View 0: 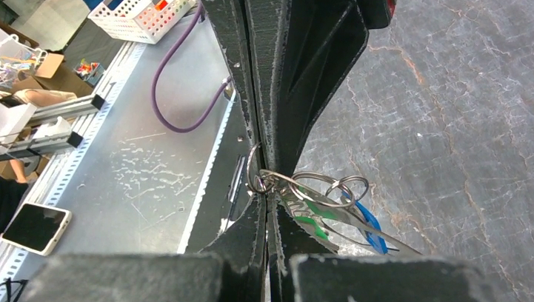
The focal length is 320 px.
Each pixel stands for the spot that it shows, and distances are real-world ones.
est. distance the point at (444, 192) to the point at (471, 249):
6.0 centimeters.
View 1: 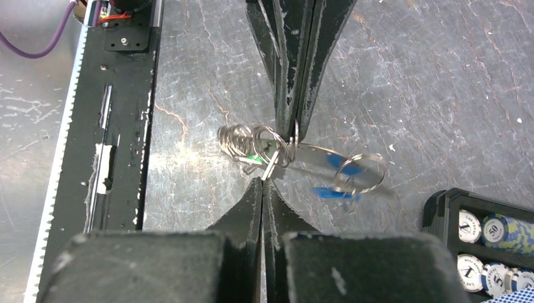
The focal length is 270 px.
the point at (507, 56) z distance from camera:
43.8 centimeters.
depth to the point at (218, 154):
38.9 centimeters.
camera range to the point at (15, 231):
35.5 centimeters.
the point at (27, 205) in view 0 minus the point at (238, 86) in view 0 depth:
51.4 centimeters.
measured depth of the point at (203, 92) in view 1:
41.7 centimeters.
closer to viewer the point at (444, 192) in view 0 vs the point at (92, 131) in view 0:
The point at (444, 192) in view 0.
